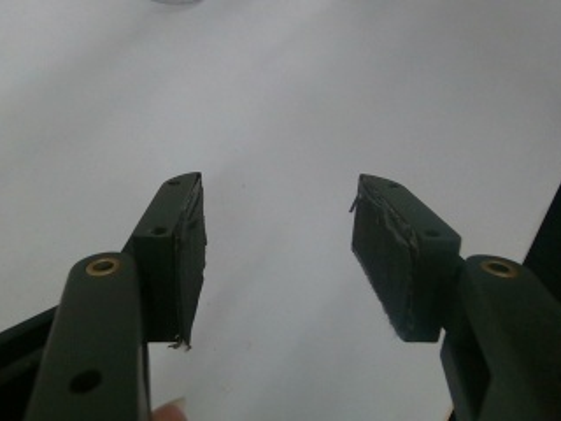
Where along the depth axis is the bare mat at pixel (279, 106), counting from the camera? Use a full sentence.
Measured from the camera, the bare mat at pixel (279, 106) is 8.5 in away.
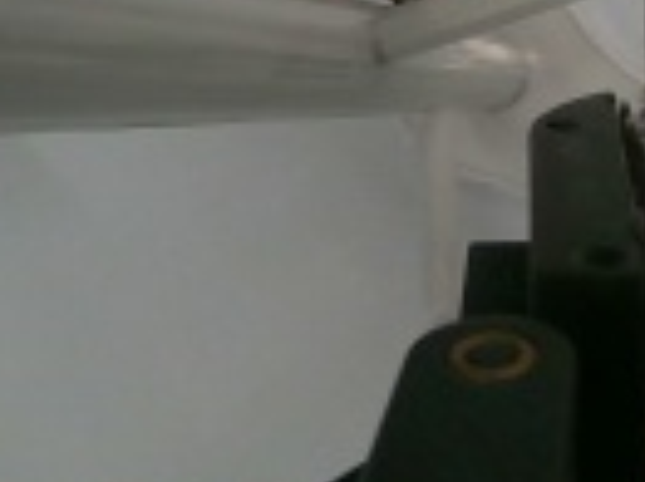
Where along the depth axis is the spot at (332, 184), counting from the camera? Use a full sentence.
Measured from the camera, the spot at (332, 184) is 12.4 in away.
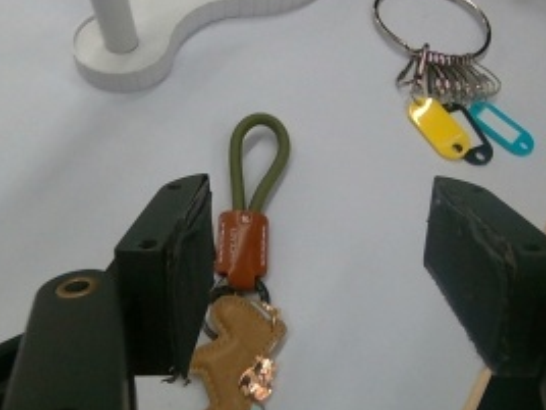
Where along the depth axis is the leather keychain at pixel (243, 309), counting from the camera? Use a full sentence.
Measured from the camera, the leather keychain at pixel (243, 309) is 8.0 in away.
